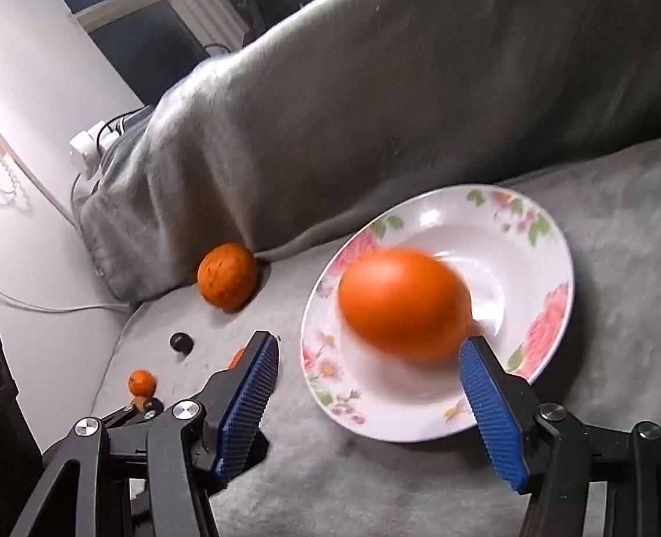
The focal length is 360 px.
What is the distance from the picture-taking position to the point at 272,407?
25.9 centimetres

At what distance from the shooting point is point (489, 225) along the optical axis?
221 millimetres

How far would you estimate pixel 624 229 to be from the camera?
0.167m

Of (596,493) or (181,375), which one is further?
(181,375)

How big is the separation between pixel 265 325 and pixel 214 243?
158mm

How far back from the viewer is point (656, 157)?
0.171 metres

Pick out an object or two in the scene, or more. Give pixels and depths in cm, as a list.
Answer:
- floral plate [548, 243]: 17.4 cm
- big orange [400, 305]: 16.3 cm

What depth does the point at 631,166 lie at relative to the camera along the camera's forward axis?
0.184 meters

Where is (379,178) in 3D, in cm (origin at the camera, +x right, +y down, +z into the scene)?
(4.3, -7.9, 30.8)

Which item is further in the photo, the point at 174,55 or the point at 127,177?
the point at 174,55

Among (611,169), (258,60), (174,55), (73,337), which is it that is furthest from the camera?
(174,55)

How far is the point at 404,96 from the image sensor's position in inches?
9.31

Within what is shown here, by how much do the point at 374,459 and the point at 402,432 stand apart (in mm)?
41

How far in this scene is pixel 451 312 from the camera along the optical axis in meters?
0.166

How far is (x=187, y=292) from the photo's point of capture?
1.596ft

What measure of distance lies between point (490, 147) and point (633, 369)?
0.192 m

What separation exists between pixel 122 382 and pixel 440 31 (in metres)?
0.563

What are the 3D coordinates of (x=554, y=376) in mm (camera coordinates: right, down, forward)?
(113, 58, 152)
